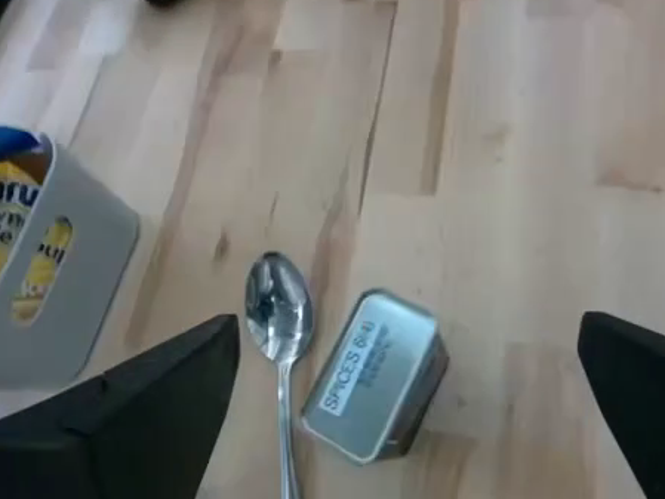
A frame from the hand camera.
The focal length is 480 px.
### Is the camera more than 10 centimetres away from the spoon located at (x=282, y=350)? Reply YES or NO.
YES

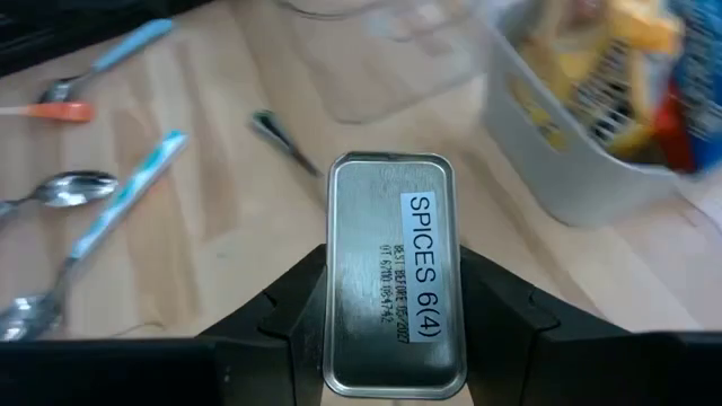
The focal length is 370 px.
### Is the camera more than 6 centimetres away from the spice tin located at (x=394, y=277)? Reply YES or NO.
YES

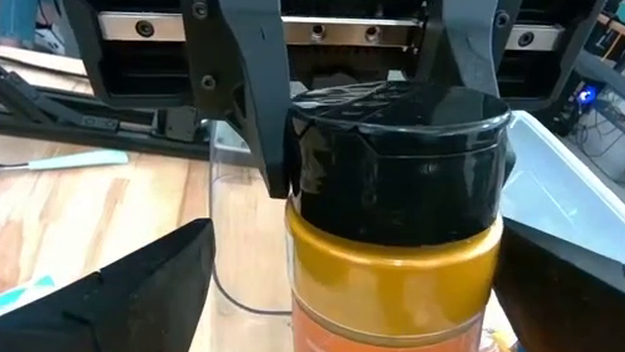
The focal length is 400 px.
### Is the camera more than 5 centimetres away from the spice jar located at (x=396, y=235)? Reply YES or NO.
YES

